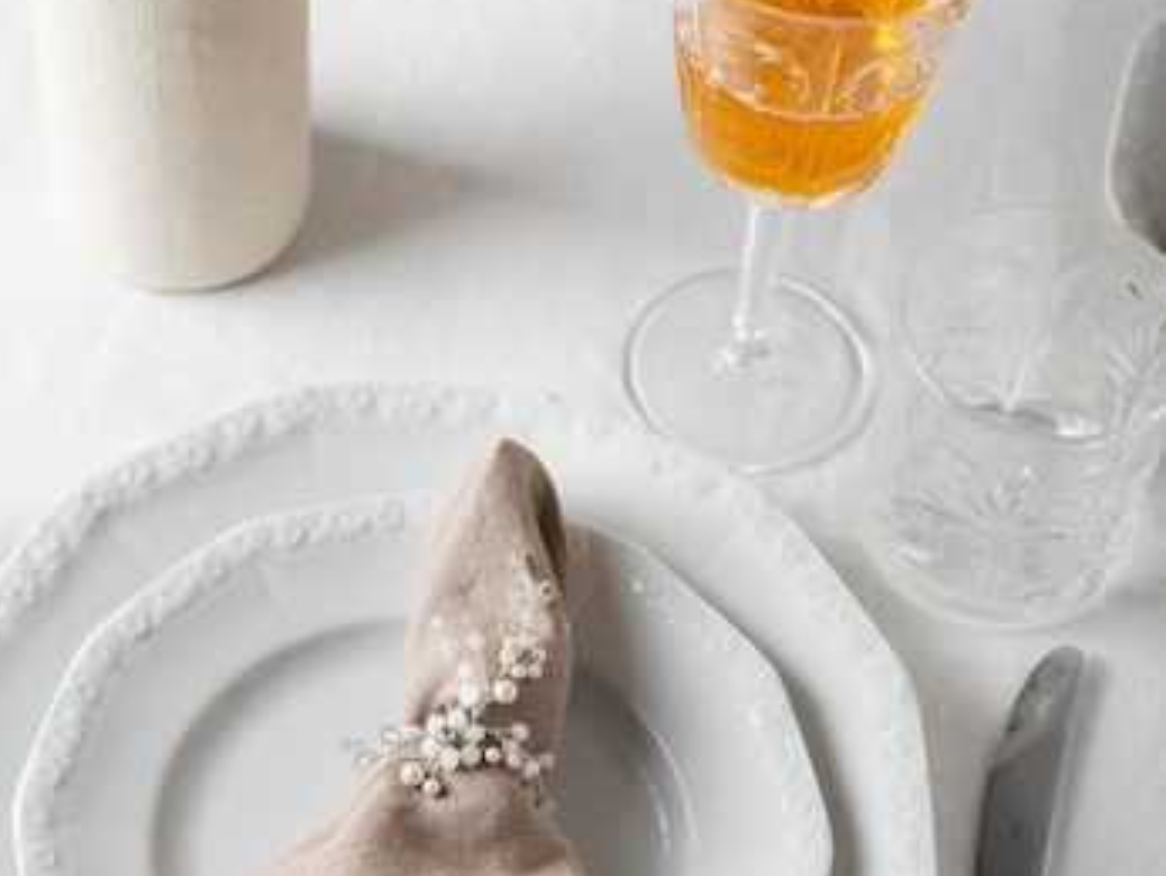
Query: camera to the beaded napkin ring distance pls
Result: 86.0 cm
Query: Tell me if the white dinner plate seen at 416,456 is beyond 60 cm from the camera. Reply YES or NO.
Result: YES
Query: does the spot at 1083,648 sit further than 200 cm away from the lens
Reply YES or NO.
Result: NO
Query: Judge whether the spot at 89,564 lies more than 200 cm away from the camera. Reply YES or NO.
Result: NO
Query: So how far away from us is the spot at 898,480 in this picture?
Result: 95.1 cm
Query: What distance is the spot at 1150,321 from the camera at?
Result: 95.2 cm
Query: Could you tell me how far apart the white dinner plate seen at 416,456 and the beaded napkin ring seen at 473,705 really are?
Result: 11.4 cm
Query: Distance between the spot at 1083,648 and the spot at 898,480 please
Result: 7.0 cm
